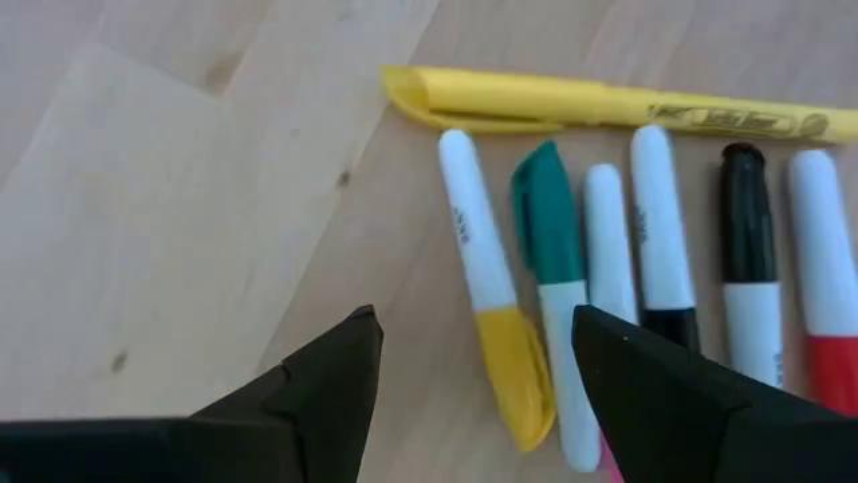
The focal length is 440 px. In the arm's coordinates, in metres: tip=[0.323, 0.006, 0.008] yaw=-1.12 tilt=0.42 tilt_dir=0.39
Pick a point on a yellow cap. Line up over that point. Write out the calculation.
Yellow cap: pixel (514, 362)
Going straight down, the gripper lands at: (469, 318)
Gap right in the image ≈ 0.011 m
Gap up in the image ≈ -0.012 m
Image right, in the arm's axes = (cos(yaw), sin(yaw)) = (cos(-1.12), sin(-1.12)) = (0.436, -0.900)
Image up, in the arm's axes = (-sin(yaw), cos(yaw)) = (0.900, 0.436)
Move = gap right × image right + gap up × image up = 0.011 × (0.436, -0.900) + (-0.012) × (0.900, 0.436) = (-0.006, -0.015) m
Target = tip + move = (0.323, 0.006) + (-0.006, -0.015) = (0.317, -0.009) m
Length of the move = √((-0.006)² + (-0.015)²) = 0.016 m
Lined up to begin with (within 0.02 m)? 0.016 < 0.02, so yes
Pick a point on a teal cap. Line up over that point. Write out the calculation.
Teal cap: pixel (544, 215)
Going straight down, the gripper lands at: (469, 318)
Gap right in the image ≈ 0.020 m
Gap up in the image ≈ 0.028 m
Image right, in the arm's axes = (cos(yaw), sin(yaw)) = (cos(-1.12), sin(-1.12)) = (0.436, -0.900)
Image up, in the arm's axes = (-sin(yaw), cos(yaw)) = (0.900, 0.436)
Move = gap right × image right + gap up × image up = 0.020 × (0.436, -0.900) + 0.028 × (0.900, 0.436) = (0.034, -0.006) m
Target = tip + move = (0.323, 0.006) + (0.034, -0.006) = (0.357, 0.000) m
Length of the move = √(0.034² + (-0.006)²) = 0.035 m
Lined up to begin with (within 0.02 m)? 0.035 ≥ 0.02, so no
